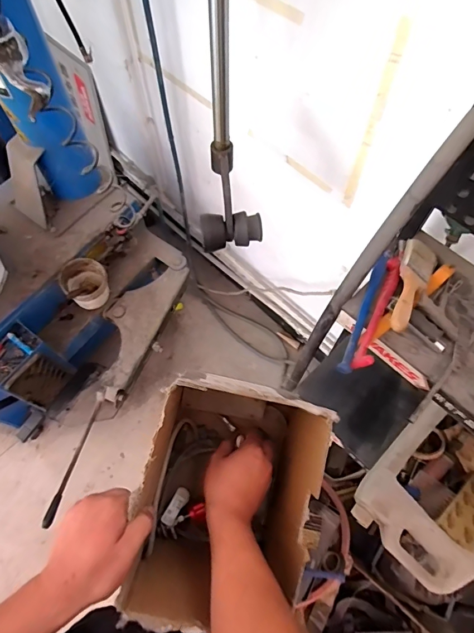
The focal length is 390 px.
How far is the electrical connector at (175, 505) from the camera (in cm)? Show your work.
Opposite edges: (188, 490), (166, 527)
Actual size across the line of sight ~ 6.4 cm
Size in pixels = sqrt((188 - 166)**2 + (527 - 490)**2) = 43 px
Depth = focal length * actual size / size in pixels = 390 * 6.4 / 43 = 58.0 cm
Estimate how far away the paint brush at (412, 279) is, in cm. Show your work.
Opposite edges: (424, 243), (396, 332)
Actual size across the line of sight ~ 13.8 cm
Size in pixels = sqrt((424 - 396)**2 + (332 - 243)**2) = 93 px
Depth = focal length * actual size / size in pixels = 390 * 13.8 / 93 = 57.9 cm
